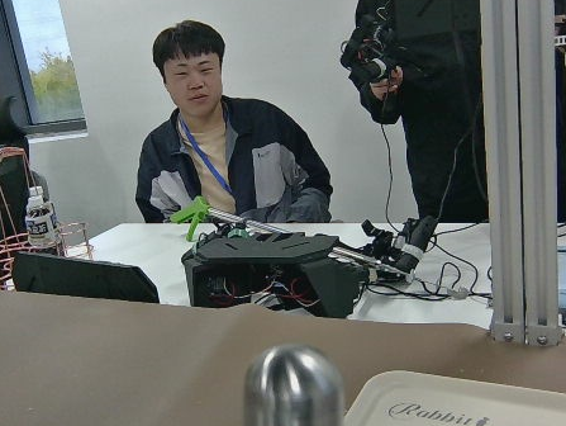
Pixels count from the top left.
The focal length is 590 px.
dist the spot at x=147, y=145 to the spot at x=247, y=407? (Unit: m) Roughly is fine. ~1.79m
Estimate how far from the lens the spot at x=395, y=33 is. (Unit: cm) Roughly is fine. 121cm.
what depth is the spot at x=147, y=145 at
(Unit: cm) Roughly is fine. It's roughly 184cm from the lens.
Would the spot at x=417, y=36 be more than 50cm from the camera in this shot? Yes
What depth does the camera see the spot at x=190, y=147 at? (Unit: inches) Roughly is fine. Looks like 70in.
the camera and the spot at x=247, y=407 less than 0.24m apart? Yes
